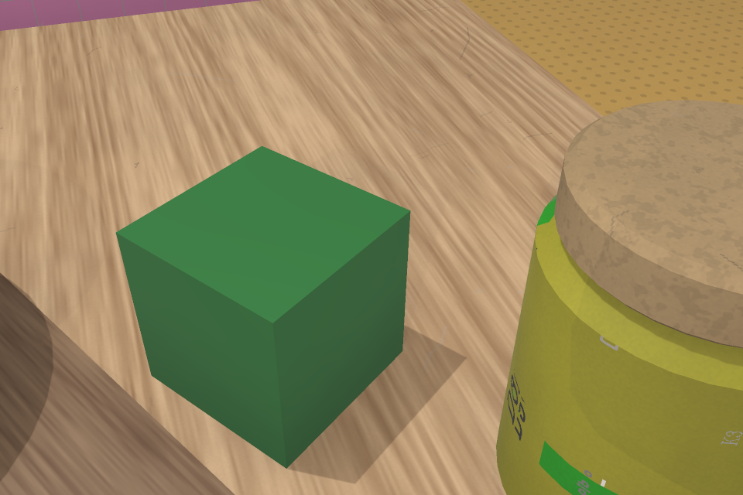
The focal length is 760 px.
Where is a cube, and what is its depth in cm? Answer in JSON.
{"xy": [270, 296], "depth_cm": 17.6}
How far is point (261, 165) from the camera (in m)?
0.219
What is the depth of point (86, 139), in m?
0.334
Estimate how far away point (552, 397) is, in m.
0.157
